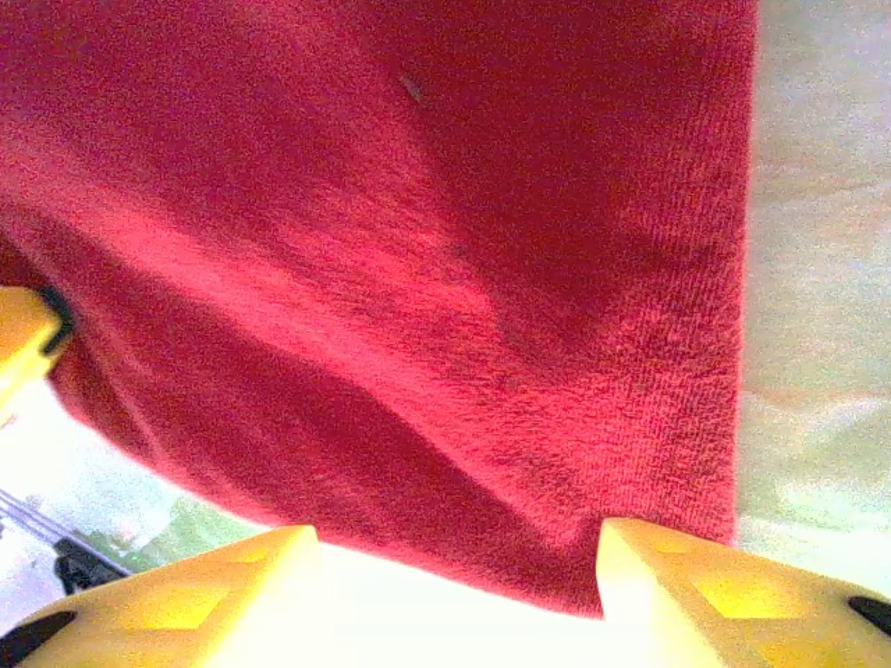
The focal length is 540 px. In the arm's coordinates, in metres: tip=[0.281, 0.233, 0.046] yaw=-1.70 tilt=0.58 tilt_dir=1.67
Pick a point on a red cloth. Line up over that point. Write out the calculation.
Red cloth: at (394, 260)
Going straight down, the gripper lands at: (515, 469)
Gap right in the picture ≈ -0.025 m
Gap up in the picture ≈ 0.039 m
Picture right, in the arm's axes = (cos(yaw), sin(yaw)) = (cos(-1.70), sin(-1.70)) = (-0.129, -0.992)
Picture up, in the arm's axes = (-sin(yaw), cos(yaw)) = (0.992, -0.129)
Move = gap right × picture right + gap up × picture up = -0.025 × (-0.129, -0.992) + 0.039 × (0.992, -0.129) = (0.042, 0.020) m
New position = tip + move = (0.281, 0.233) + (0.042, 0.020) = (0.323, 0.253) m
Length of the move = √(0.042² + 0.020²) = 0.047 m
Lined up to begin with (within 0.02 m)? 0.047 ≥ 0.02, so no
